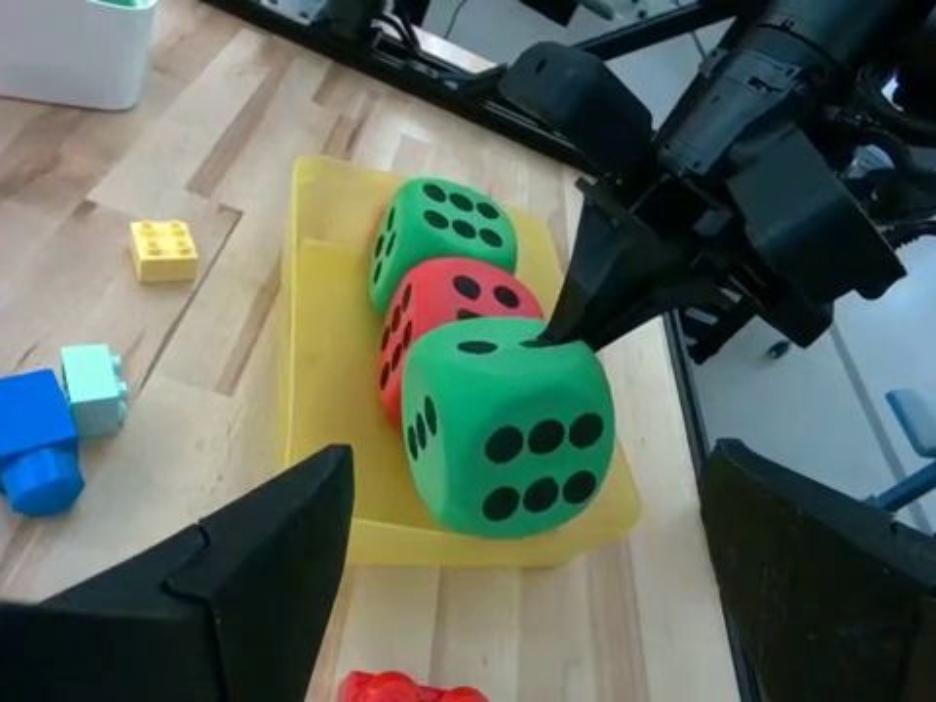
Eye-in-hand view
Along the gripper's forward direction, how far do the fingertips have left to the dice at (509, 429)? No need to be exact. 14 cm
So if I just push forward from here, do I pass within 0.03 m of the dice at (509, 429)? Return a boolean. false
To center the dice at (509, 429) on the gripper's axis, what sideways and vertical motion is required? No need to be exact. 1 cm right / 6 cm down
